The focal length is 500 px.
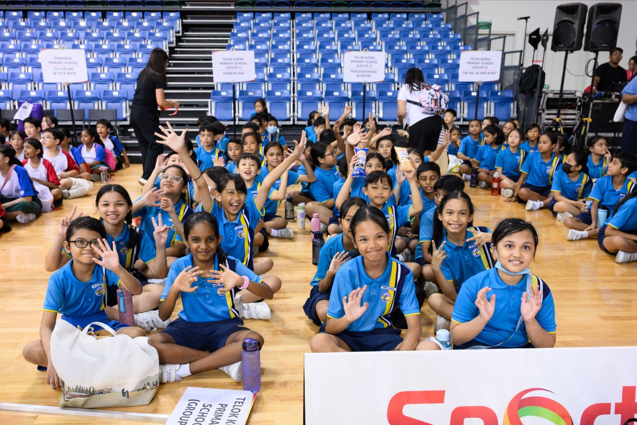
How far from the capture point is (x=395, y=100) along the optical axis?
8875 mm

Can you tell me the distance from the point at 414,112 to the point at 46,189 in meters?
4.01

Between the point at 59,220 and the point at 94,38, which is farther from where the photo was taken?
the point at 94,38

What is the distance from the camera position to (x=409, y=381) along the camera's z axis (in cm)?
146

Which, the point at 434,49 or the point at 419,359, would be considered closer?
the point at 419,359

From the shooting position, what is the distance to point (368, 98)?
29.1 ft

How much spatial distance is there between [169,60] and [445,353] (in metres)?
10.8

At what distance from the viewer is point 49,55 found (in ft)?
19.7

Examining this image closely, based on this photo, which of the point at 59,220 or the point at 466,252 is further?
the point at 59,220

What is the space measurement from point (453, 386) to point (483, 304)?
53 centimetres

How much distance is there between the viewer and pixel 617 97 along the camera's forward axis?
785 centimetres

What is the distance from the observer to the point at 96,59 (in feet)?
33.2

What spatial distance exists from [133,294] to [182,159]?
33.8 inches

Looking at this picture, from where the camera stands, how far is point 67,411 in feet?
6.74

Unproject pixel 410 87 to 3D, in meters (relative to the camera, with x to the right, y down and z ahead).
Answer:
(0.98, -1.33, 5.31)

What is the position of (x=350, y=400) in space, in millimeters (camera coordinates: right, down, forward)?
(94, 546, 1449)

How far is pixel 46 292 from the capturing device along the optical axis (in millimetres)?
2307

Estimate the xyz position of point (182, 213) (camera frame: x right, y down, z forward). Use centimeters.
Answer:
(-92, 0, 339)

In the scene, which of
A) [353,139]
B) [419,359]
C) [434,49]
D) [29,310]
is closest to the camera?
[419,359]

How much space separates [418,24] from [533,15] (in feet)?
10.1

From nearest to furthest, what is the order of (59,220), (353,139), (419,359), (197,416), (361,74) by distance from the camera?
1. (419,359)
2. (197,416)
3. (353,139)
4. (59,220)
5. (361,74)

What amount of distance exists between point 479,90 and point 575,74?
477cm

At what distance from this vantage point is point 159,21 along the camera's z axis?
11578 millimetres
